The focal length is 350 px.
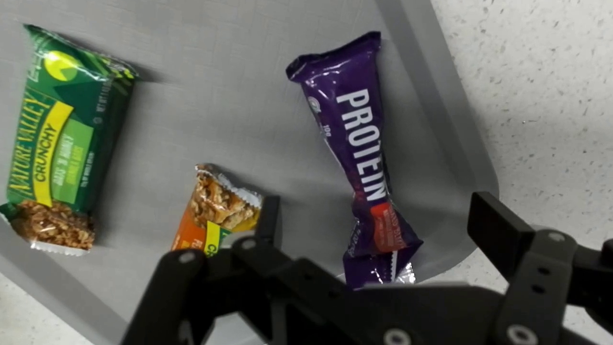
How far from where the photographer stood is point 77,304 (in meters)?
0.253

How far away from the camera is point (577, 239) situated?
243 mm

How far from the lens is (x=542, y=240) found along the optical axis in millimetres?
109

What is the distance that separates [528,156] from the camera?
215mm

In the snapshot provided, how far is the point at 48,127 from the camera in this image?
17.8 cm

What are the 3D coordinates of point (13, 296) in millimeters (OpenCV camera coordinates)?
(-224, 97, 264)

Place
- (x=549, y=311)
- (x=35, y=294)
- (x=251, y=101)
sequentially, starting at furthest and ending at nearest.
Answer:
(x=35, y=294), (x=251, y=101), (x=549, y=311)

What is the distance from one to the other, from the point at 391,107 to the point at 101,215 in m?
0.196

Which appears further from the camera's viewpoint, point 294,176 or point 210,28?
point 294,176

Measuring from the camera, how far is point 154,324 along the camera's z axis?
0.081 metres

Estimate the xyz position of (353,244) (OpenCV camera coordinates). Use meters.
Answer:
(0.026, 0.045, 0.207)

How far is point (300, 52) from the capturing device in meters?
0.184

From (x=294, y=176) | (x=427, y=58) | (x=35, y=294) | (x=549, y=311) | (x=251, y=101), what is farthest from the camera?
(x=35, y=294)

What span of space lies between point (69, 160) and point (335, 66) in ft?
0.489

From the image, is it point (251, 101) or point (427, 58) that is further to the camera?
point (251, 101)

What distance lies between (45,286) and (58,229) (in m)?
0.057

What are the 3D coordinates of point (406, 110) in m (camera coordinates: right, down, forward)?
(0.055, -0.033, 0.199)

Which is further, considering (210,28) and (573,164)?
(573,164)

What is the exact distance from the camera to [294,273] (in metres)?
0.092

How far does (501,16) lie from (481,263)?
166 mm

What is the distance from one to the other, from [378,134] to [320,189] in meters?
0.059

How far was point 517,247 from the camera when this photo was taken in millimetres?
121
